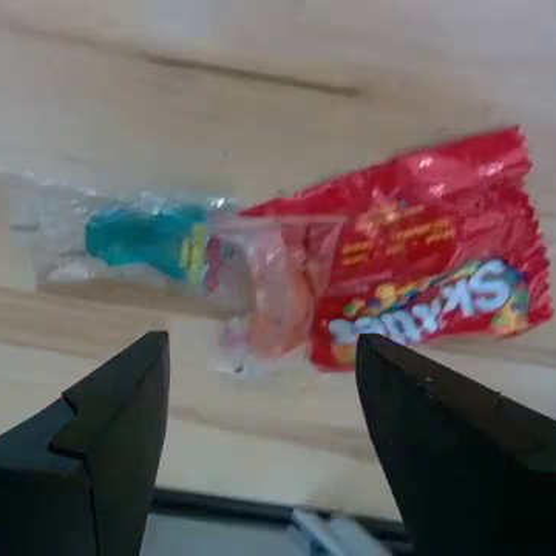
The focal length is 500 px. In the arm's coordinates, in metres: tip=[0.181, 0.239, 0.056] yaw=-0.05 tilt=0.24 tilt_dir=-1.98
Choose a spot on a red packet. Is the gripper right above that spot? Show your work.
Red packet: at (416, 278)
Going straight down, the gripper lands at: (278, 242)
Gap right in the picture ≈ 0.040 m
Gap up in the picture ≈ -0.007 m
Picture right, in the arm's axes = (cos(yaw), sin(yaw)) = (cos(-0.05), sin(-0.05)) = (0.999, -0.050)
Picture up, in the arm's axes = (-sin(yaw), cos(yaw)) = (0.050, 0.999)
Move = gap right · picture right + gap up · picture up = 0.040 · (0.999, -0.050) + (-0.007) · (0.050, 0.999) = (0.040, -0.009) m
Target = tip + move = (0.181, 0.239) + (0.040, -0.009) = (0.221, 0.230) m
Length of the move = √(0.040² + (-0.009)²) = 0.041 m
Lined up (within 0.02 m)? 0.041 ≥ 0.02, so no
